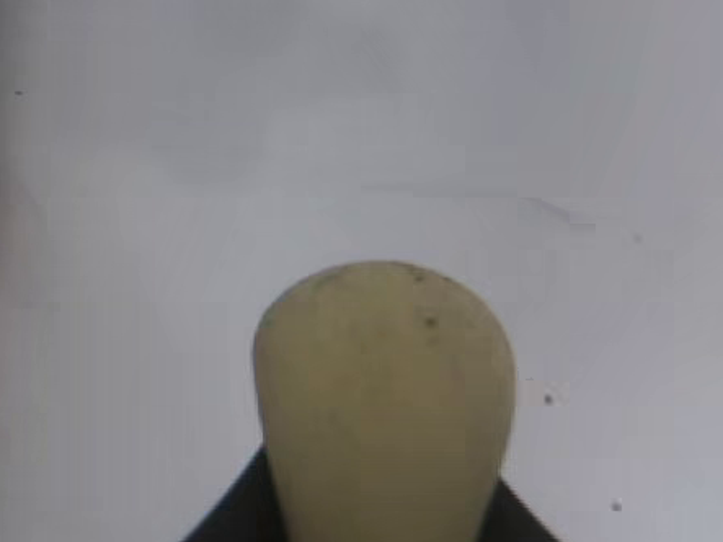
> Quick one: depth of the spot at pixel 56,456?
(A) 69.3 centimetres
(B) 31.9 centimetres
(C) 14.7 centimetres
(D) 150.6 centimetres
B
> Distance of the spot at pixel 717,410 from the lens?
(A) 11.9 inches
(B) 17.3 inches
A
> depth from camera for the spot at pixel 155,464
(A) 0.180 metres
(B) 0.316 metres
B
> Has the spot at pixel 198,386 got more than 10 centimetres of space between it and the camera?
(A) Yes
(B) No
A
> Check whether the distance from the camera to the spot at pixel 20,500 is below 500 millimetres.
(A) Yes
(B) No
A
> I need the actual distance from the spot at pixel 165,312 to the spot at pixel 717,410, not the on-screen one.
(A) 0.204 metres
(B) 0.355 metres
A
